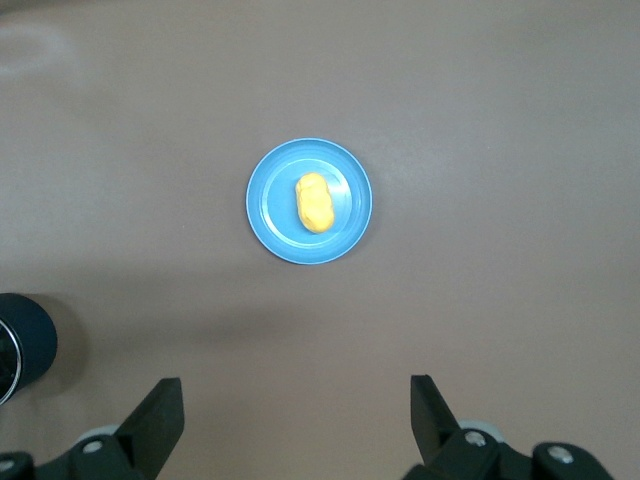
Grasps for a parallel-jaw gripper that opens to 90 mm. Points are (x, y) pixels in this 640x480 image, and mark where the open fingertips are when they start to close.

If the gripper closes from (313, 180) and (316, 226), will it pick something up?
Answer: No

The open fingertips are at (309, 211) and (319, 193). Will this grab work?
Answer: No

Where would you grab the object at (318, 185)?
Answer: [[292, 207], [337, 199]]

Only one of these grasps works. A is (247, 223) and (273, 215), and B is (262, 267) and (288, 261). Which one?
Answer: A

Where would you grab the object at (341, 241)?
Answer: [[294, 270], [298, 233]]

